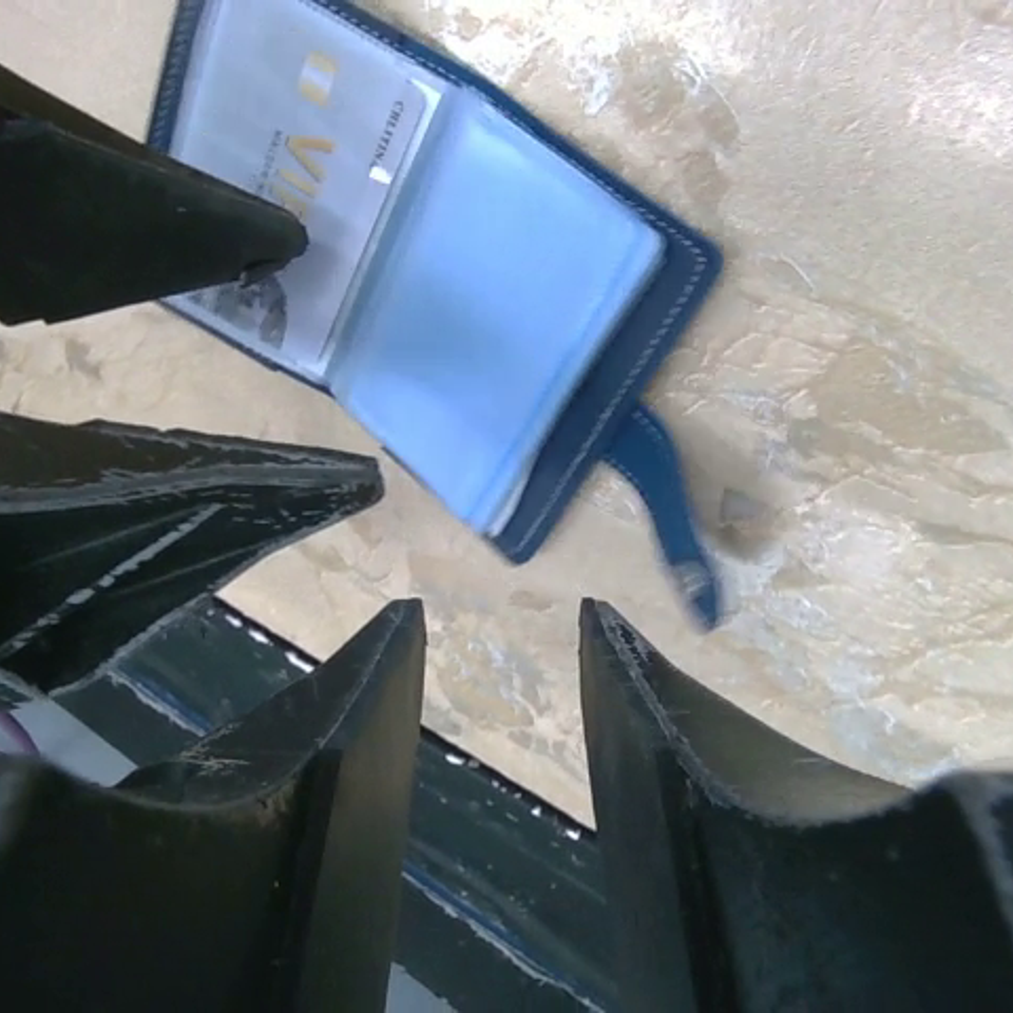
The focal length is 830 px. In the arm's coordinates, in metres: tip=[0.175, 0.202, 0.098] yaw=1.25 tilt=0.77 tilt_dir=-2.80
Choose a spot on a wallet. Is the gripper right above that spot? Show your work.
Wallet: pixel (490, 296)
Going straight down, the gripper lands at: (661, 507)
Offset right in the image ≈ -0.044 m
Offset up in the image ≈ 0.053 m
Image right, in the arm's axes = (cos(yaw), sin(yaw)) = (cos(1.25), sin(1.25)) = (0.315, 0.949)
Image up, in the arm's axes = (-sin(yaw), cos(yaw)) = (-0.949, 0.315)
Move = offset right × image right + offset up × image up = -0.044 × (0.315, 0.949) + 0.053 × (-0.949, 0.315) = (-0.064, -0.025) m
Target = tip + move = (0.175, 0.202) + (-0.064, -0.025) = (0.111, 0.177) m
Length of the move = √((-0.064)² + (-0.025)²) = 0.069 m
Lined up (within 0.02 m)? 0.069 ≥ 0.02, so no
